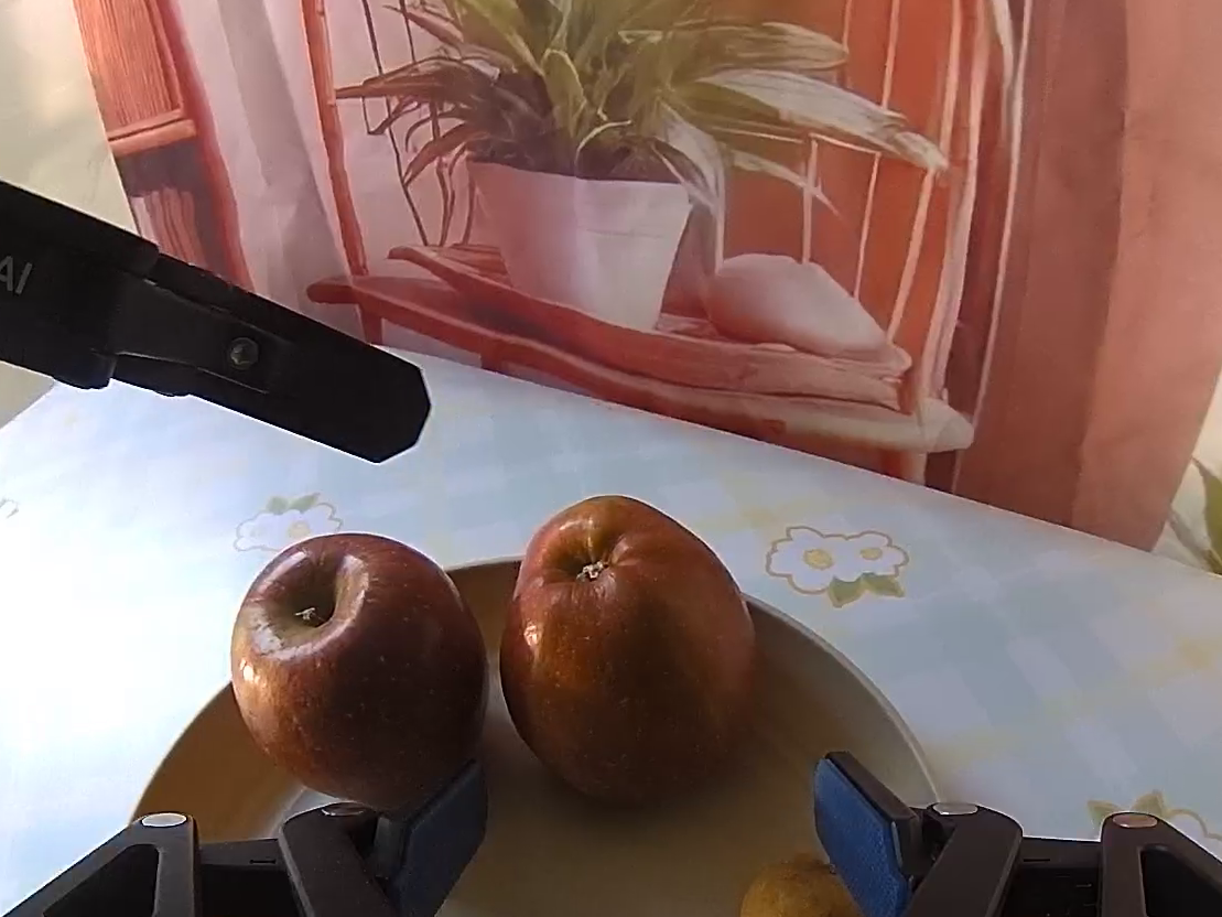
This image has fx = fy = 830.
Input: What width must the gripper clear to close on the large red apple seen at (630,639)? Roughly is fine.
Output: Approximately 2 in.
Input: What's the camera depth reading for the large red apple seen at (630,639)? Roughly is fine.
Output: Around 7 in.
